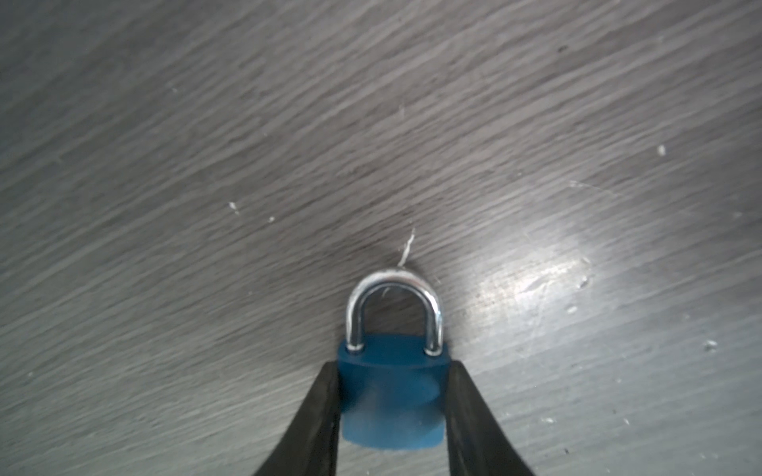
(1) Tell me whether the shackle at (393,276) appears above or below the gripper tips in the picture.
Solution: above
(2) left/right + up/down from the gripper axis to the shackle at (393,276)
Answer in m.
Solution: right: 0.002 meters and up: 0.036 meters
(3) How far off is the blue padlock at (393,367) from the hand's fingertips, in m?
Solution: 0.016 meters
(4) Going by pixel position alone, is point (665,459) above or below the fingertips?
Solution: below
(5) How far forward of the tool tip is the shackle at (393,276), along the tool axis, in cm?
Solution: 0.8 centimeters
